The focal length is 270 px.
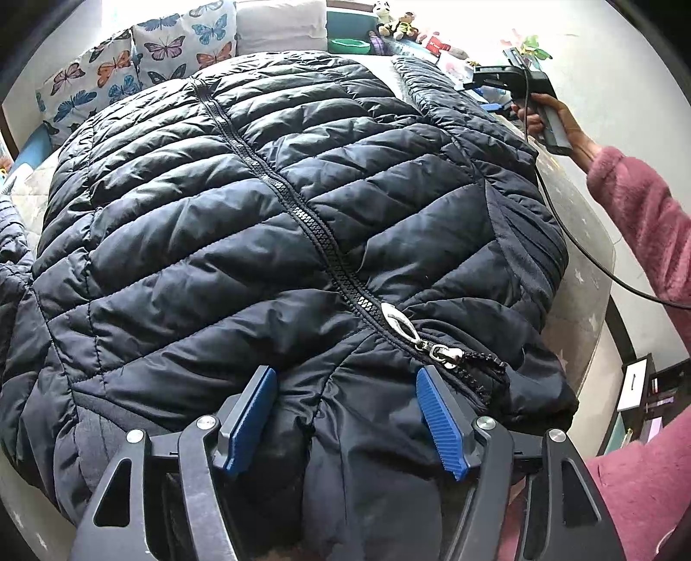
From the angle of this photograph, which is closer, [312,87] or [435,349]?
[435,349]

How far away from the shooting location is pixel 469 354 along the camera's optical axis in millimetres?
121

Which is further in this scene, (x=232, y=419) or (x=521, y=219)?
(x=521, y=219)

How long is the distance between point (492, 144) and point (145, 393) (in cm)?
32.4

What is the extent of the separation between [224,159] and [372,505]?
0.752 ft

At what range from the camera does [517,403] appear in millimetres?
111

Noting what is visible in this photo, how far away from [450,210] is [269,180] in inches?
4.92

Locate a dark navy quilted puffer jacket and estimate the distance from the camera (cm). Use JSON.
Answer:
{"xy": [259, 216], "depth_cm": 14.6}

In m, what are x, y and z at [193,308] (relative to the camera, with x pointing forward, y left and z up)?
(0.116, 0.077, -0.005)

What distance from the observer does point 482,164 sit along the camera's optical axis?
19.4 cm

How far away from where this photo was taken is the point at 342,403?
11.1cm

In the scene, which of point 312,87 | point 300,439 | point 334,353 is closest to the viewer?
point 300,439

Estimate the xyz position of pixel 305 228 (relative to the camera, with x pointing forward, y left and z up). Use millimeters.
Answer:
(145, 24, 39)

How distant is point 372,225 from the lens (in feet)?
0.513

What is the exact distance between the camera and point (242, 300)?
127 mm

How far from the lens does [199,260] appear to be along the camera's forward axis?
12.5cm

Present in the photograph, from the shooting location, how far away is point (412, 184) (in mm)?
168

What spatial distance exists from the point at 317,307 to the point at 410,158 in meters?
0.142

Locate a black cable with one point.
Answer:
(574, 241)
